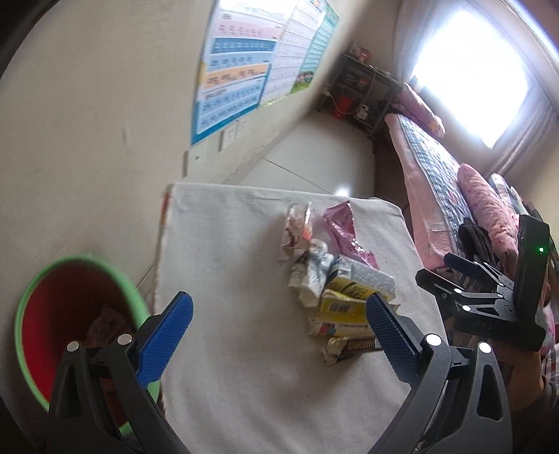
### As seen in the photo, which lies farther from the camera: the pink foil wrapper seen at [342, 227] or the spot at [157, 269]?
the pink foil wrapper seen at [342, 227]

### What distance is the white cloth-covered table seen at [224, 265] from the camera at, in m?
0.290 m

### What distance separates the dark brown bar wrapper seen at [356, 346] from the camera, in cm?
23.0 cm

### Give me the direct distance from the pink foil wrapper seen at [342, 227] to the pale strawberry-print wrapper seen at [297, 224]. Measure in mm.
93 mm

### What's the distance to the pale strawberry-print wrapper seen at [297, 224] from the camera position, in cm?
32.1 cm

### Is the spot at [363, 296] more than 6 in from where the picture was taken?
yep

